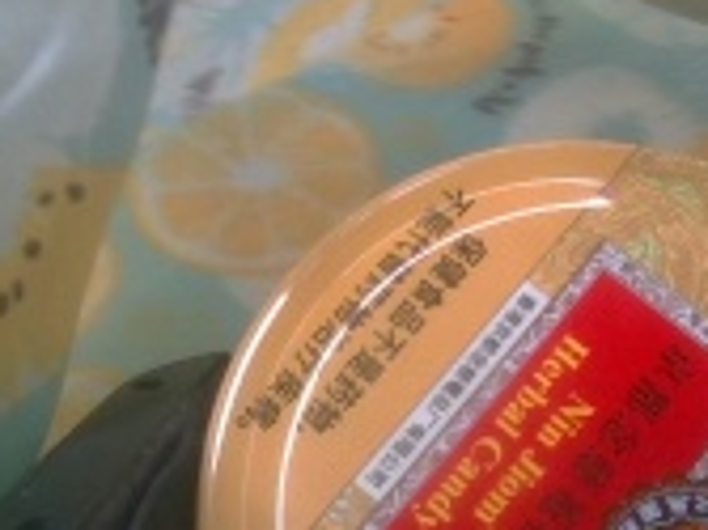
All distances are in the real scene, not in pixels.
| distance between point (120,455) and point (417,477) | 24 mm |
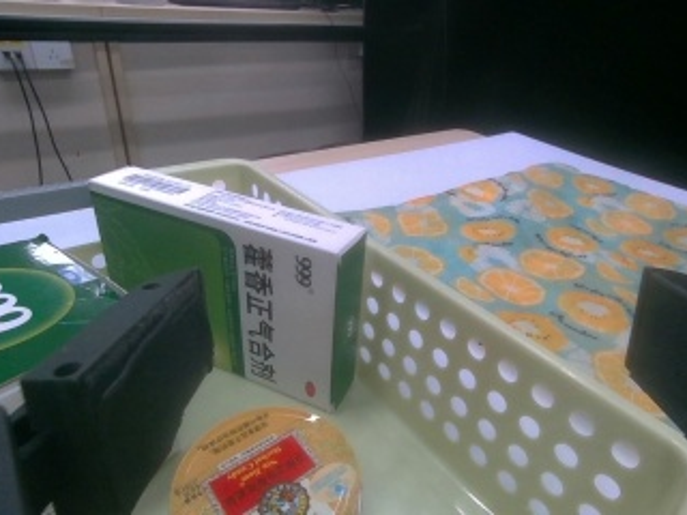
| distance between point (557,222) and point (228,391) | 344 mm |
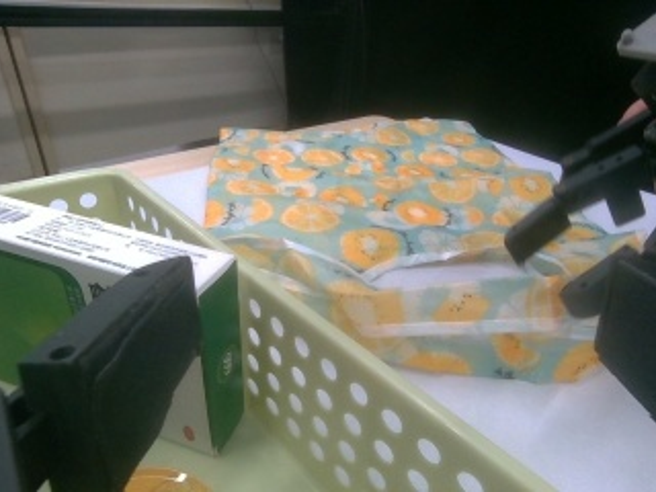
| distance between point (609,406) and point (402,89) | 1159 mm |
